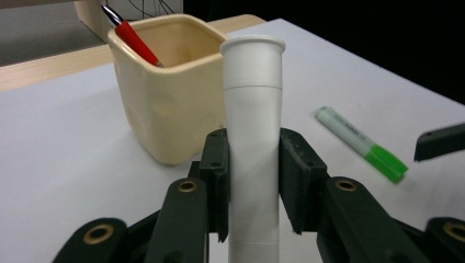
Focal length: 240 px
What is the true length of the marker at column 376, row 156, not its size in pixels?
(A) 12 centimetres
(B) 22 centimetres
(A) 12 centimetres
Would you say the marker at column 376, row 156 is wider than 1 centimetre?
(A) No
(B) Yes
(B) Yes
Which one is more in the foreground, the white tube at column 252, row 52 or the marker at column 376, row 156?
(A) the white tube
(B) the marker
(A) the white tube
